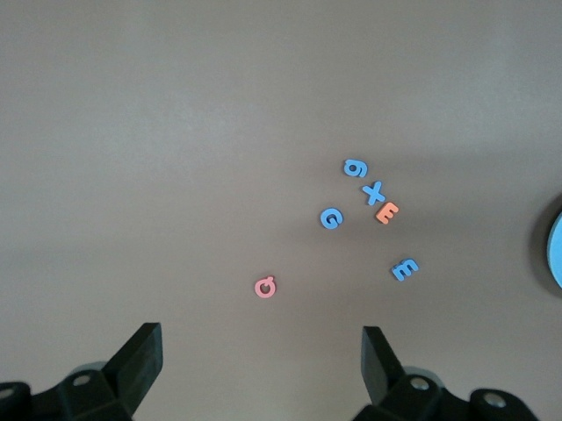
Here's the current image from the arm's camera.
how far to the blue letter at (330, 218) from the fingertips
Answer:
about 379 mm
